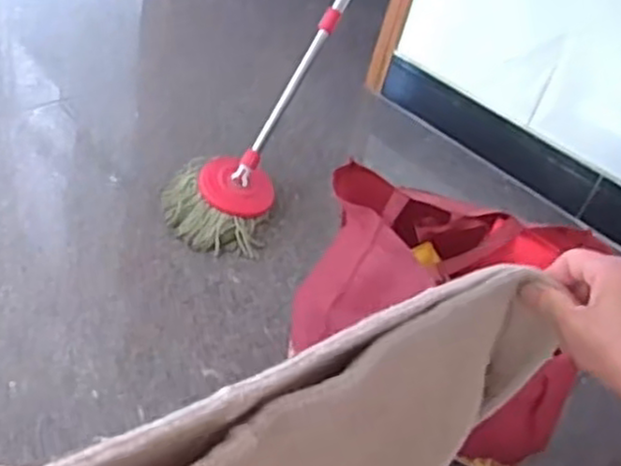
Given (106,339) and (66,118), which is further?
(66,118)

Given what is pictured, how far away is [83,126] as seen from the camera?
5.705 ft

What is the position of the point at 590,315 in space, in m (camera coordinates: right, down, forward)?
(0.169, 0.049, 0.486)

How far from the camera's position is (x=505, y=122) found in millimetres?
1965

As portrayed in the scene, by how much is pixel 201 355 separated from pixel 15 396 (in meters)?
0.306

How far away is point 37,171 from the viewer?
1.531 metres

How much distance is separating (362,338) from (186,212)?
116.1 cm

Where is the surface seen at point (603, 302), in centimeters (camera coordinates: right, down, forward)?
(17.8, 4.0, 48.8)

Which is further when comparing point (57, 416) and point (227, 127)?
point (227, 127)

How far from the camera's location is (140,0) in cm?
260.1

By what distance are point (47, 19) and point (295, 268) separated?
3.821 ft

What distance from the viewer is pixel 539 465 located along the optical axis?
3.943ft

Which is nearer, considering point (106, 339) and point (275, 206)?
point (106, 339)

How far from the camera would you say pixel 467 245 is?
3.966ft

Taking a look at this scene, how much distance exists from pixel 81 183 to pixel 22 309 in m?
0.378

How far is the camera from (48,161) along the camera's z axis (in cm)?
157.0

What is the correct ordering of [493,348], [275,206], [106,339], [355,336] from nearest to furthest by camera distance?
[355,336]
[493,348]
[106,339]
[275,206]

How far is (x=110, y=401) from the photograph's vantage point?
1.143 metres

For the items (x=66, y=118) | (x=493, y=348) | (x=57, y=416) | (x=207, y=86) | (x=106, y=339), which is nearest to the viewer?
(x=493, y=348)

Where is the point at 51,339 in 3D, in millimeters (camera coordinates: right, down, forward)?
(-431, 176, 1190)

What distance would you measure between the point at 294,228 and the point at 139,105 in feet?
1.998

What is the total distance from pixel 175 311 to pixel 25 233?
1.129ft

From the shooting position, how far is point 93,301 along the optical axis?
1276 mm
